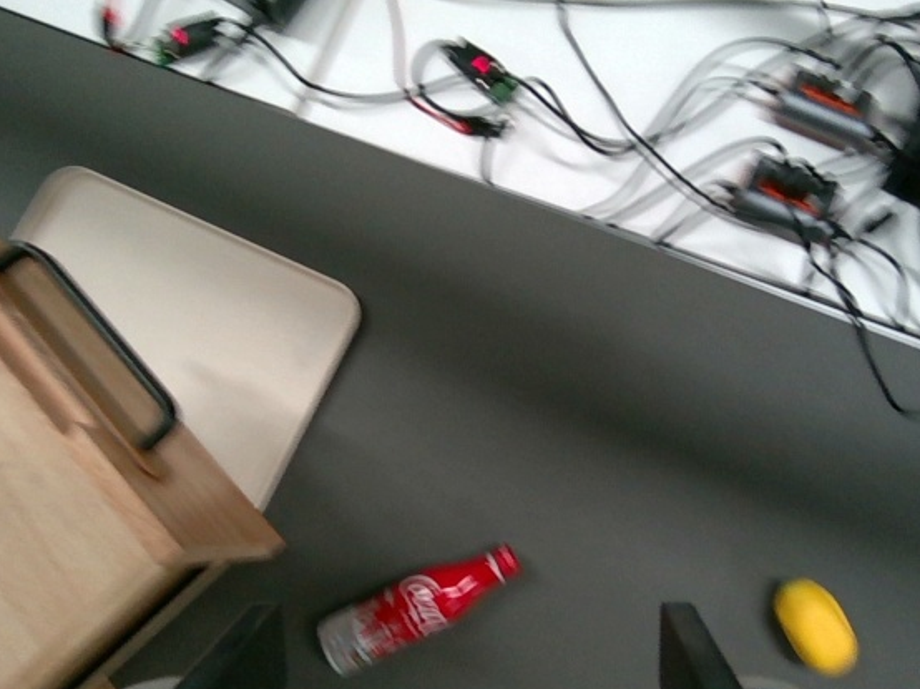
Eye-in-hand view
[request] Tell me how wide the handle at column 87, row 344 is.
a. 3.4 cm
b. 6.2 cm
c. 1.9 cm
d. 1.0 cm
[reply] a
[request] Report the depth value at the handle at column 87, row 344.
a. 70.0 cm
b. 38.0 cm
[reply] b
